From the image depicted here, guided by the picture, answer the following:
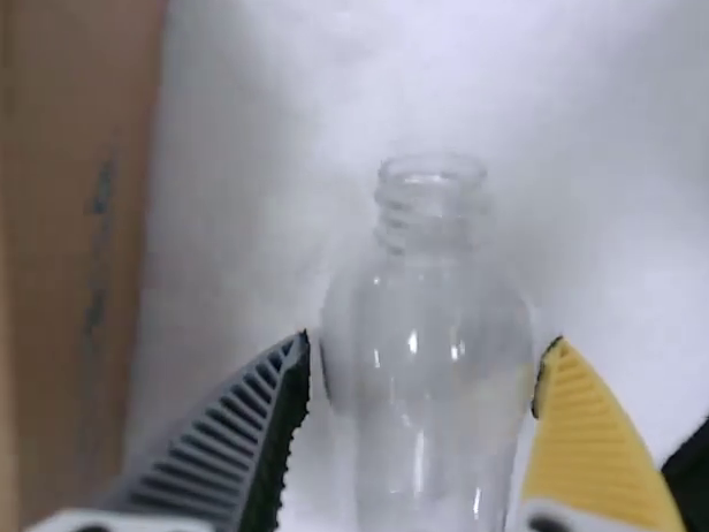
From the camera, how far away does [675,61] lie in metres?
0.11

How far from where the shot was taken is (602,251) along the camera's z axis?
131 mm

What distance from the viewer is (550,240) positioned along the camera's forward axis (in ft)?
0.42

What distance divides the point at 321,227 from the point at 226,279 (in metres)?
0.03

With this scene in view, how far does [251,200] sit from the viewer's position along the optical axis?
122mm

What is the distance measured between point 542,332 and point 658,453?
6.8cm

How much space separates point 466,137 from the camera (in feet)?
0.38

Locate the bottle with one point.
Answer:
[429, 369]

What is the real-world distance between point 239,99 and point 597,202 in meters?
0.09

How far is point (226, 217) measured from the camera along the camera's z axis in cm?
12.4

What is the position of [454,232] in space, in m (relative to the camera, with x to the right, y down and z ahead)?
(0.024, -0.008, 0.126)

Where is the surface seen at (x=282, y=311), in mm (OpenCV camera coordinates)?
(-19, 12, 137)

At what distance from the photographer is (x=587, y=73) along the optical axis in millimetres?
110

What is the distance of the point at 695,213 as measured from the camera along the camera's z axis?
12.6 cm

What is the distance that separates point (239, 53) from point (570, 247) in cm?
8.9
